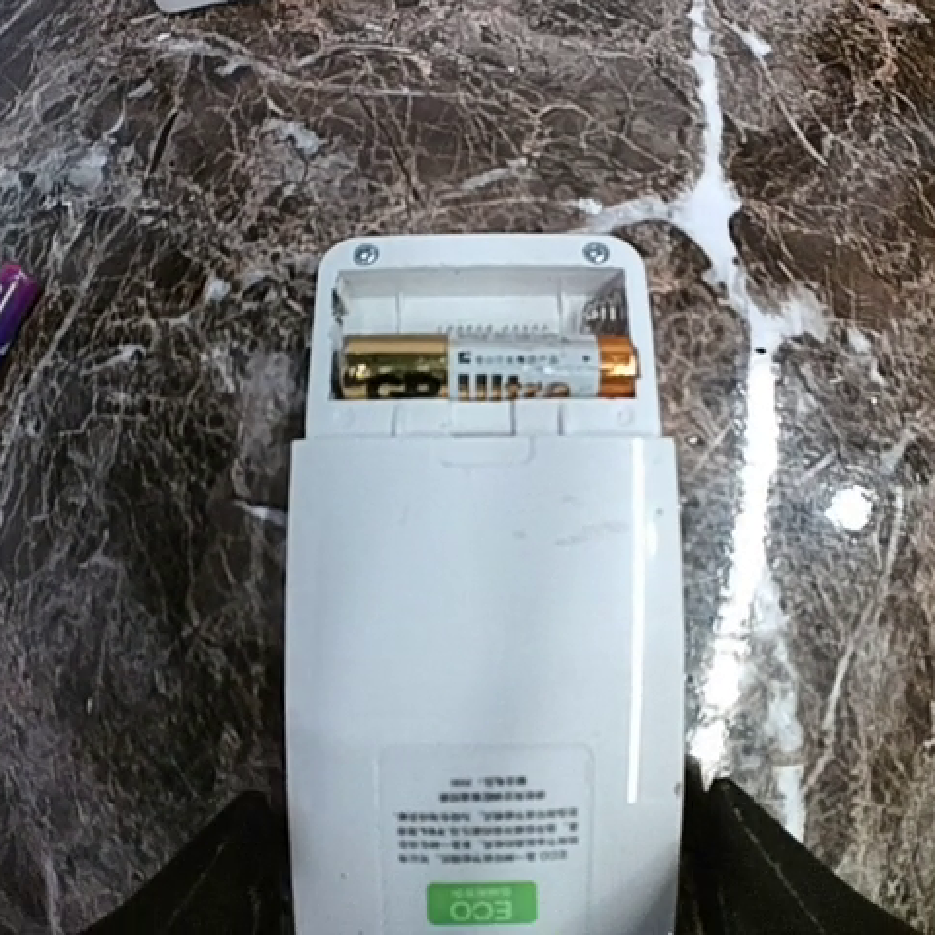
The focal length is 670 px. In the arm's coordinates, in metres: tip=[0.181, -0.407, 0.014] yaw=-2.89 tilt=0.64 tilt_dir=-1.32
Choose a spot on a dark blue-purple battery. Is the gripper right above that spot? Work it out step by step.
Dark blue-purple battery: pixel (10, 300)
Spot straight below the gripper: (488, 824)
Error right in the image: about -0.094 m
Error up in the image: about 0.090 m
Image right, in the arm's axes = (cos(yaw), sin(yaw)) = (cos(-2.89), sin(-2.89)) = (-0.969, -0.249)
Image up, in the arm's axes = (-sin(yaw), cos(yaw)) = (0.249, -0.969)
Move = error right * image right + error up * image up = -0.094 * (-0.969, -0.249) + 0.090 * (0.249, -0.969) = (0.113, -0.064) m
Target = tip + move = (0.181, -0.407) + (0.113, -0.064) = (0.294, -0.471) m
Distance to move = sqrt(0.113^2 + (-0.064)^2) = 0.130 m
Lined up (within 0.02 m)? 0.130 >= 0.02, so no
